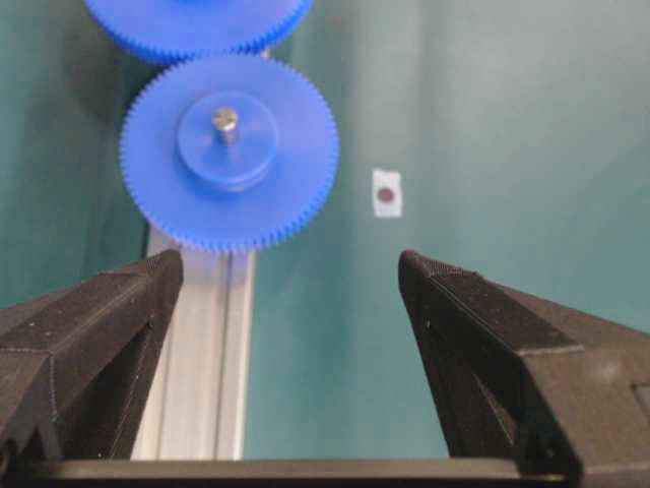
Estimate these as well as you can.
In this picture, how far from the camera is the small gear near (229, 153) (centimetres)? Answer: Roughly 35 centimetres
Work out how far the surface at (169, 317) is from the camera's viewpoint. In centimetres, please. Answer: Roughly 15 centimetres
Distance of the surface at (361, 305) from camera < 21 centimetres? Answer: No
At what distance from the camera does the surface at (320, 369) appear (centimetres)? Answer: Roughly 37 centimetres
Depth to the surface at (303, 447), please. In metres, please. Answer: Roughly 0.35 metres
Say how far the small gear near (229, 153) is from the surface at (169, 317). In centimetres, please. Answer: Roughly 20 centimetres
